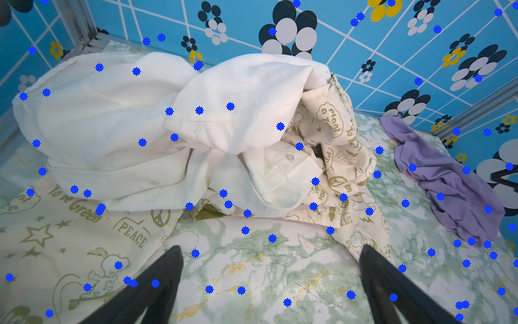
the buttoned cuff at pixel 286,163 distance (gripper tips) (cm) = 16.7
